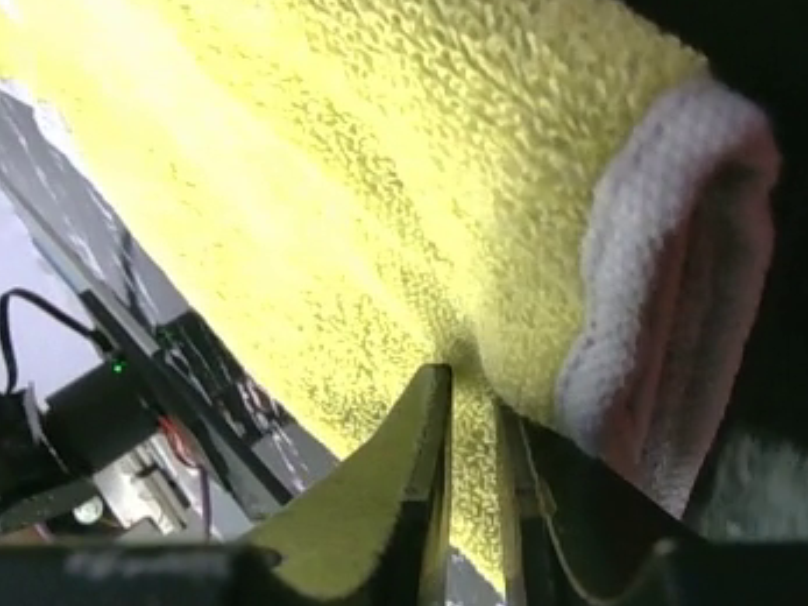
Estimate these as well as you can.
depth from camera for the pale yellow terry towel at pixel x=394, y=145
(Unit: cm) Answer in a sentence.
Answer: It's about 10.2 centimetres away.
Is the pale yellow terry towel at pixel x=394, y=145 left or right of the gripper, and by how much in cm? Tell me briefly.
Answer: Approximately 0.8 centimetres left.
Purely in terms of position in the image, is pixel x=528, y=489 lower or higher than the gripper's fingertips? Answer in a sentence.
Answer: Pixel x=528, y=489 is lower in the image.
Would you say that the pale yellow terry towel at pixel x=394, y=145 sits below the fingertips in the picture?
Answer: No.
